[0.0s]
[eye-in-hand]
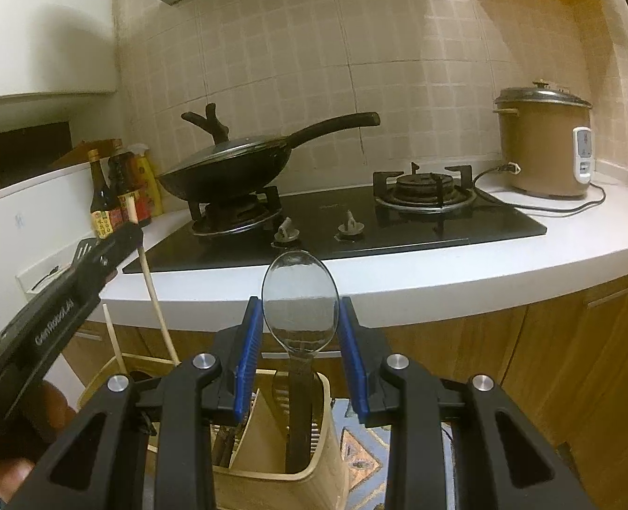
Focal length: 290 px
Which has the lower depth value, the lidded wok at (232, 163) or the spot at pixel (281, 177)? The lidded wok at (232, 163)
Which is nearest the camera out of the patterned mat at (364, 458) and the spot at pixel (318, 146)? The patterned mat at (364, 458)
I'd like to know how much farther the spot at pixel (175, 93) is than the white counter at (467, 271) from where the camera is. 46cm
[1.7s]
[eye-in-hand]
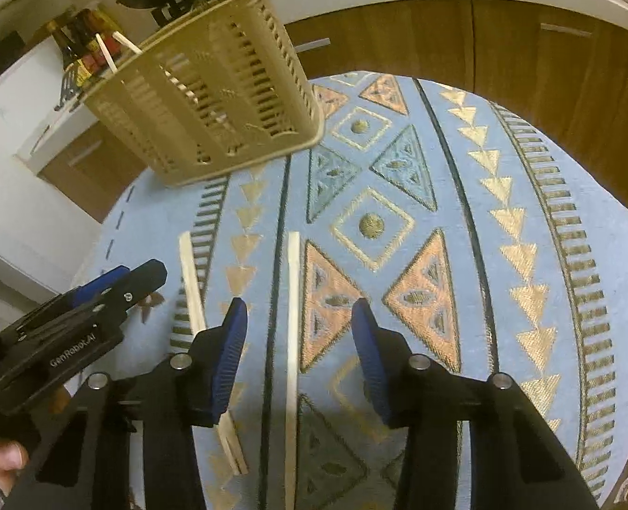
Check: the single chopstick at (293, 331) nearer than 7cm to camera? No
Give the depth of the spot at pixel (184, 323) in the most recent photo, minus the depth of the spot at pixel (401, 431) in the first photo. 14cm
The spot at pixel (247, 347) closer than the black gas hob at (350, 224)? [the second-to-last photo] Yes
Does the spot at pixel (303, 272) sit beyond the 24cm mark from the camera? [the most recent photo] No
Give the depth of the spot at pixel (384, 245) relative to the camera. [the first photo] 39cm
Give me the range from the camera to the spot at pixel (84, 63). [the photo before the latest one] 55cm
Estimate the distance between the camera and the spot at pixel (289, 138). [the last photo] 23cm
